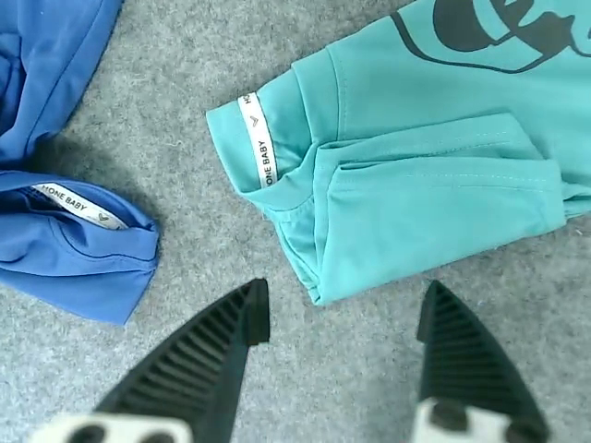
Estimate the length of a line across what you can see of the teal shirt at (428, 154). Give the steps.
Physical size ≈ 12.9 cm
Edge pixels: (384, 17), (462, 257)
Size in the image = sqrt((462 - 384)^2 + (257 - 17)^2) = 252 px
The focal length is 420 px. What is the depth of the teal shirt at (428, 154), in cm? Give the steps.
Depth = focal length * physical size / size in the image = 420 * 12.9 / 252 = 21.5 cm
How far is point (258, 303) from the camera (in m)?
0.12
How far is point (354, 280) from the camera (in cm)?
21.4
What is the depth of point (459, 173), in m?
0.22
